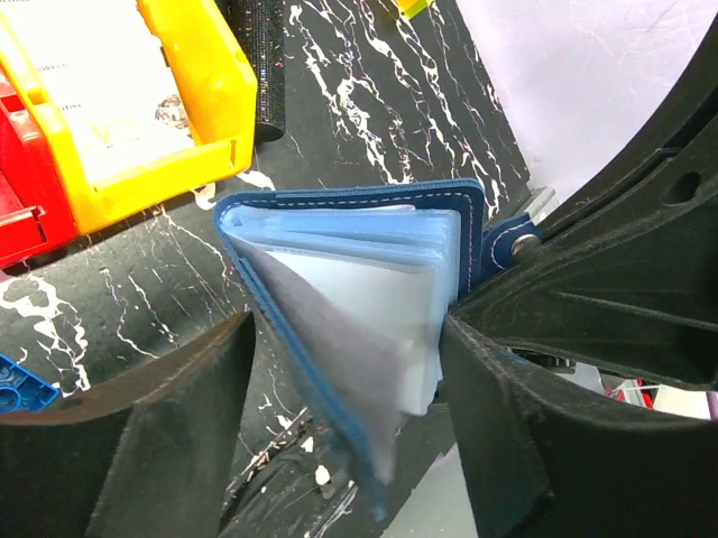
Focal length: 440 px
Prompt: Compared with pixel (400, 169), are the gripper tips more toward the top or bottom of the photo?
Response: bottom

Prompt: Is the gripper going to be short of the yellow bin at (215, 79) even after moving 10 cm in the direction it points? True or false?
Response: true

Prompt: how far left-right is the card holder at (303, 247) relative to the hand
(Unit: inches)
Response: left by 0.4 in

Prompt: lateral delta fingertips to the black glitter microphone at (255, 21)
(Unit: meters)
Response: left by 0.070 m

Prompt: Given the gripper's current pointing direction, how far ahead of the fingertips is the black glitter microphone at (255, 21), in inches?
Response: 10.5 in

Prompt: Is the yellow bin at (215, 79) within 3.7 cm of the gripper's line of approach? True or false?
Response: false

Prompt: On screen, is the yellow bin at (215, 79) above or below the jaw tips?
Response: above

